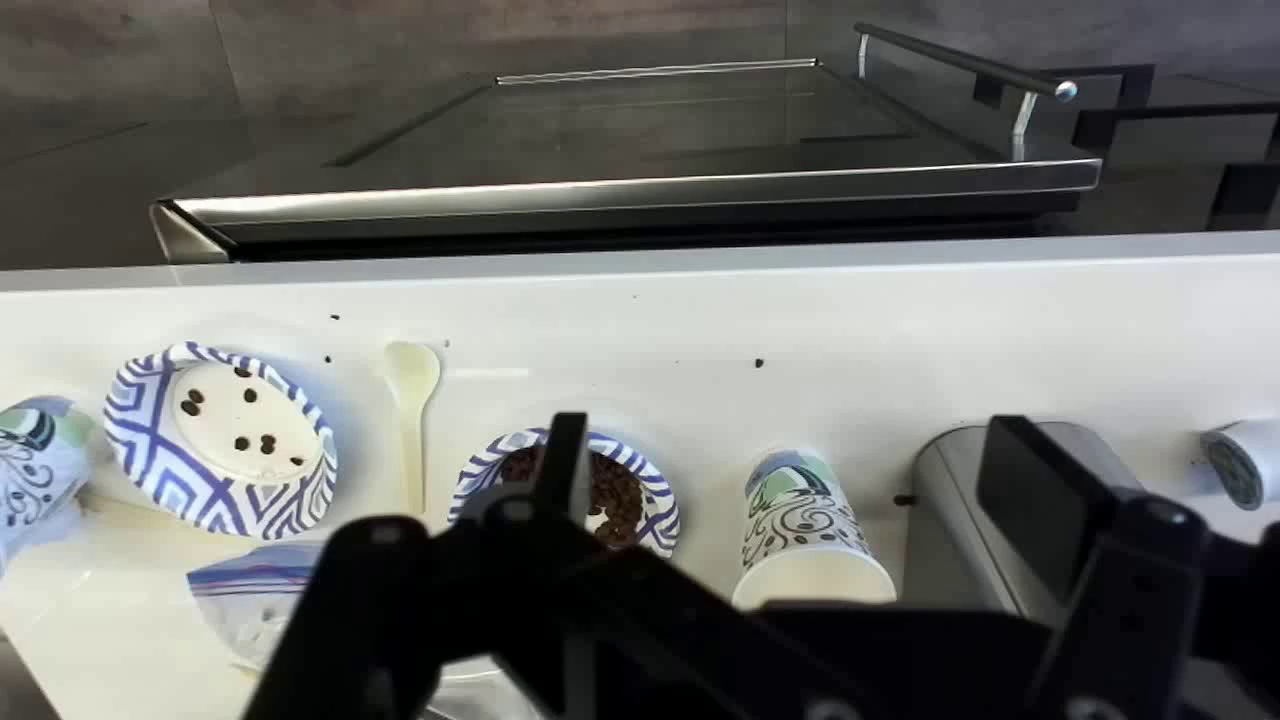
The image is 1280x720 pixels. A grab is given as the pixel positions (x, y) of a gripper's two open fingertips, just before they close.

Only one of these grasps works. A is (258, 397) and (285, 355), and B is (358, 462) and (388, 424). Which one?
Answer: A

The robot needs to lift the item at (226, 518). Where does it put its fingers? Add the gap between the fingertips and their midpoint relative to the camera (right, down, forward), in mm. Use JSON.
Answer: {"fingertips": [[254, 406], [283, 342]], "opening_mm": 58, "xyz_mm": [-245, 8, 476]}

